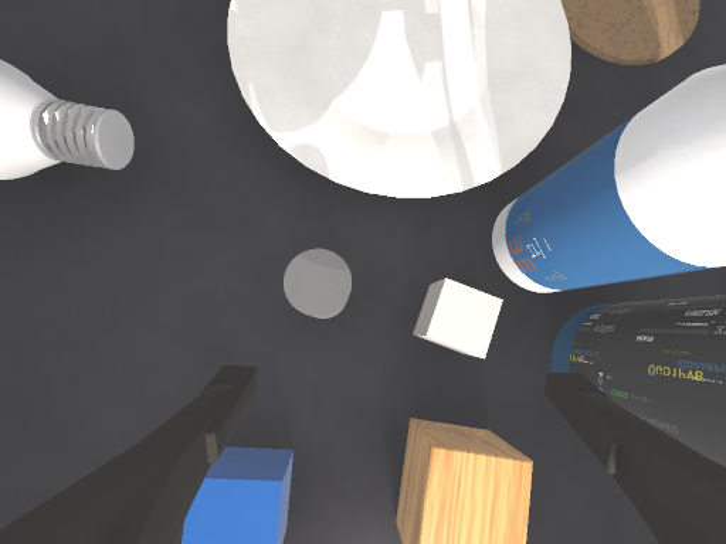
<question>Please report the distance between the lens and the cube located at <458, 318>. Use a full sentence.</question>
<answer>The distance from the camera to the cube located at <458, 318> comes out to 15cm.</answer>
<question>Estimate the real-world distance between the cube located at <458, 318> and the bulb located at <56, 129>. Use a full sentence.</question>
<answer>The straight-line distance between the cube located at <458, 318> and the bulb located at <56, 129> is 18cm.</answer>
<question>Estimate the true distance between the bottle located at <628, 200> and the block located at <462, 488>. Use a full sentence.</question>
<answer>The distance from the bottle located at <628, 200> to the block located at <462, 488> is 11cm.</answer>
